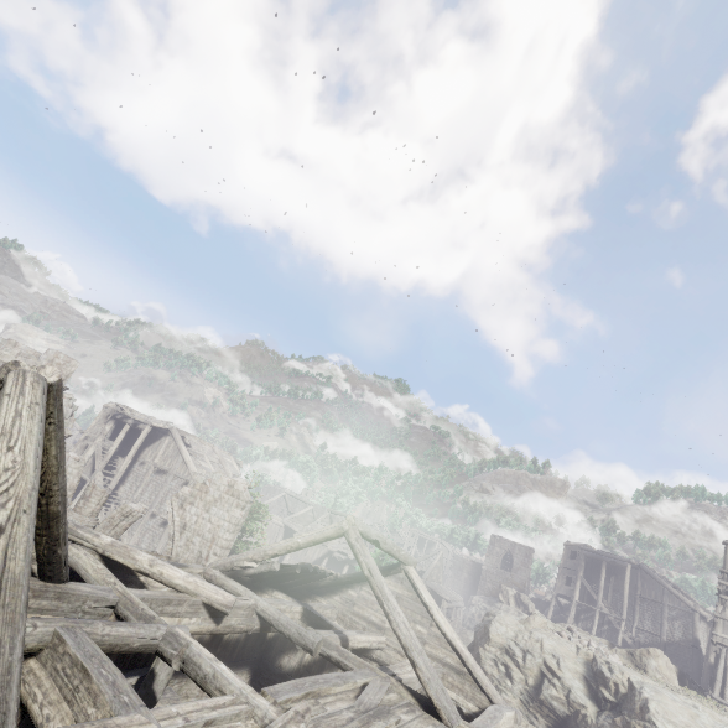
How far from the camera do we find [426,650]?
43.5 feet

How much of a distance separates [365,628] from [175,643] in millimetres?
9394

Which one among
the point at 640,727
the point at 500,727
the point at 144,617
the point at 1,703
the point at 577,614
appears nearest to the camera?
the point at 1,703

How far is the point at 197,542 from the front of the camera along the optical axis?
1520cm

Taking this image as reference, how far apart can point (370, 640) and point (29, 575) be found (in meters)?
12.4

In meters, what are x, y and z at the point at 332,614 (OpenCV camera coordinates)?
(-1.17, 9.44, 14.61)

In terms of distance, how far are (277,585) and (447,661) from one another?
22.6 feet

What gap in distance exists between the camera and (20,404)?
180 inches

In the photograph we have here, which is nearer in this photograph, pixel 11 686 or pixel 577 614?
pixel 11 686

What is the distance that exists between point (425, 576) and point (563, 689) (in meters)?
19.1

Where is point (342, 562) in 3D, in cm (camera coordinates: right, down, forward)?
(-214, 1999, 3907)

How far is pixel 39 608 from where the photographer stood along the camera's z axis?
6779mm

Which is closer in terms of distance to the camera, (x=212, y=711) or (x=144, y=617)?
(x=212, y=711)

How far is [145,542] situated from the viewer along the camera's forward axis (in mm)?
27786

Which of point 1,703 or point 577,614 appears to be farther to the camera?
point 577,614

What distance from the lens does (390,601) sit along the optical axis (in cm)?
1024

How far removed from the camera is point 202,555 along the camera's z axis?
14.9 meters

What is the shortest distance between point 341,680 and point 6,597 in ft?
24.2

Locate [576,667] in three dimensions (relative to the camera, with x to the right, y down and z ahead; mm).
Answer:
(10259, 14743, 18681)

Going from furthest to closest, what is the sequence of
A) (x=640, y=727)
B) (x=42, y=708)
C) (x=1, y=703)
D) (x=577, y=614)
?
(x=577, y=614) > (x=640, y=727) > (x=42, y=708) > (x=1, y=703)

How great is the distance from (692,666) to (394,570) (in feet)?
125

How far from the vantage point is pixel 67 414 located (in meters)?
20.0

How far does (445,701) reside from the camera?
28.4 ft
